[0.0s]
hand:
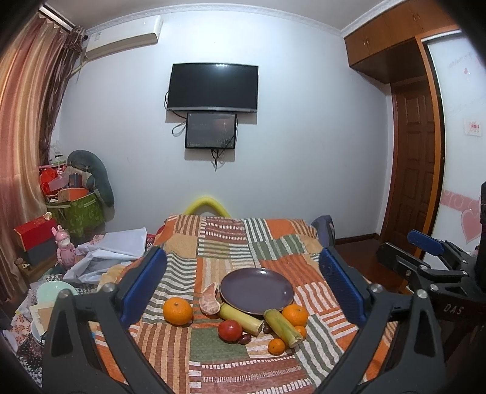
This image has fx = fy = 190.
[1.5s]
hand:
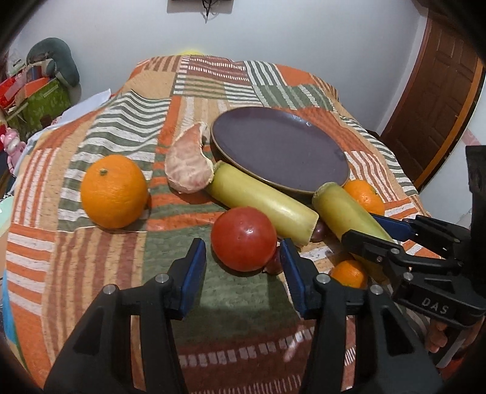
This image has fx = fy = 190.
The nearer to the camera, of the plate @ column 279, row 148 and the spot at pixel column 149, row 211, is the spot at pixel column 149, row 211.
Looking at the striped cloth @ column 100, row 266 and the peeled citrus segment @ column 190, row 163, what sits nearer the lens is the striped cloth.
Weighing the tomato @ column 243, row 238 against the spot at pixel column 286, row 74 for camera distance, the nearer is the tomato @ column 243, row 238.
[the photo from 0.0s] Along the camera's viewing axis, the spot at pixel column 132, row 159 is 1.37 metres out.
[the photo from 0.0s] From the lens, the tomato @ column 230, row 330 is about 0.29 metres away.
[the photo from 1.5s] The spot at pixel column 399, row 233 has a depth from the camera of 0.12 metres.
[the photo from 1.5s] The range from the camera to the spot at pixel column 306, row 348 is 0.09 metres.
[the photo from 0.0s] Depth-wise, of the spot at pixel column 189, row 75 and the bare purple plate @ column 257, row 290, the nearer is the bare purple plate @ column 257, row 290.
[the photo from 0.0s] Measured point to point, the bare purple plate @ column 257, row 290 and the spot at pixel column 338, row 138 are 1.68 metres apart.
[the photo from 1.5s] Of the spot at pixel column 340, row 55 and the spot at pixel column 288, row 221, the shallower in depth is the spot at pixel column 288, row 221.
